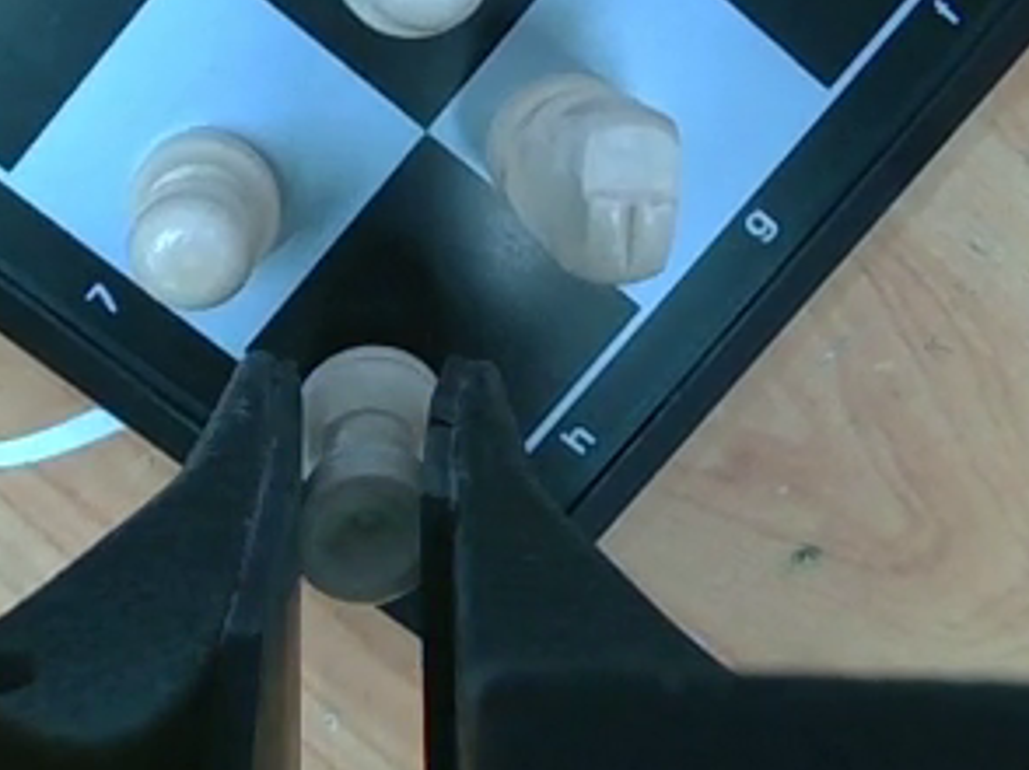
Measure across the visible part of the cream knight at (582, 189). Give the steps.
Actual size ≈ 1.5 cm
Endpoints: (550, 255), (628, 99)
Apparent size = sqrt((628 - 550)^2 + (255 - 99)^2) = 174 px
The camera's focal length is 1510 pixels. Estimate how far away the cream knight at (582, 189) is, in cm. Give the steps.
Depth = focal length * actual size / apparent size = 1510 * 1.5 / 174 = 13.0 cm
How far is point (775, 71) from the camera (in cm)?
16.5
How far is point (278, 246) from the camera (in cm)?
16.5
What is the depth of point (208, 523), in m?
0.099
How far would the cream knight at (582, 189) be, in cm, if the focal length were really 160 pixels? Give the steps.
Depth = focal length * actual size / apparent size = 160 * 1.5 / 174 = 1.4 cm
